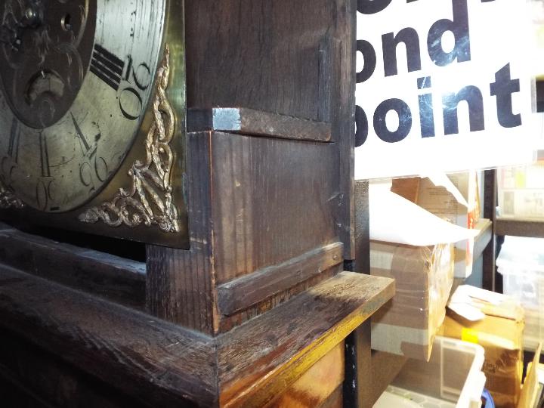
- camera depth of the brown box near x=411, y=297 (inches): 34.6
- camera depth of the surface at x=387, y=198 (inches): 35.2
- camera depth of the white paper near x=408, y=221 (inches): 33.6
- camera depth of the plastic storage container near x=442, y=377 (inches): 48.1
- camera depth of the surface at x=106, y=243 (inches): 35.5
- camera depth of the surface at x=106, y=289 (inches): 27.6
